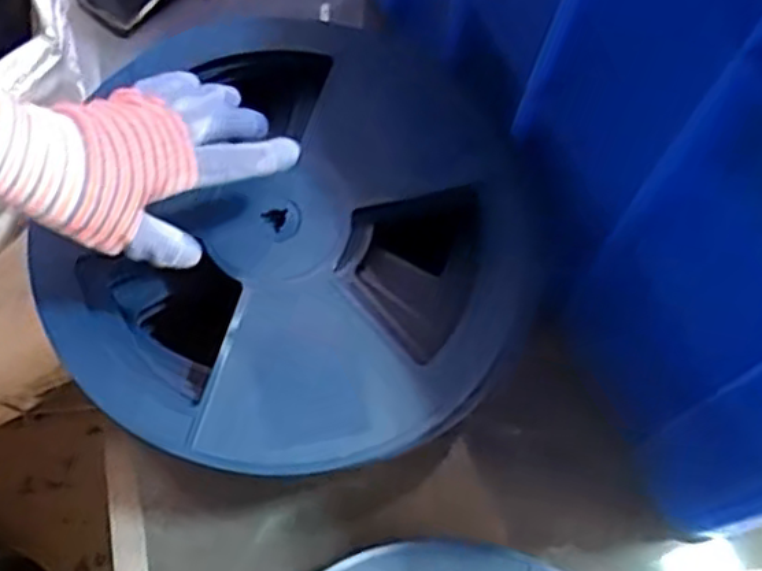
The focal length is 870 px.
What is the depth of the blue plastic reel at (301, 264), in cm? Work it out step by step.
Edges: (28, 254), (538, 254)
Real size ≈ 34.1 cm
Size in pixels = 538 − 28 = 510 px
Distance = focal length × real size / size in pixels = 870 × 34.1 / 510 = 58.2 cm
